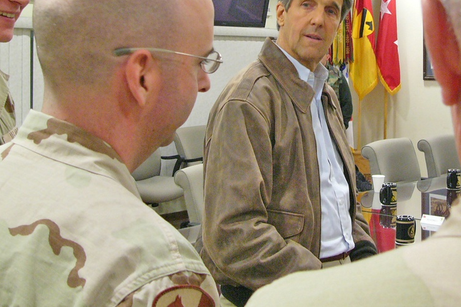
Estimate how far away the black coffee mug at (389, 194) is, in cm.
335.2
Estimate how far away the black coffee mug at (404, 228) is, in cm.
247.5
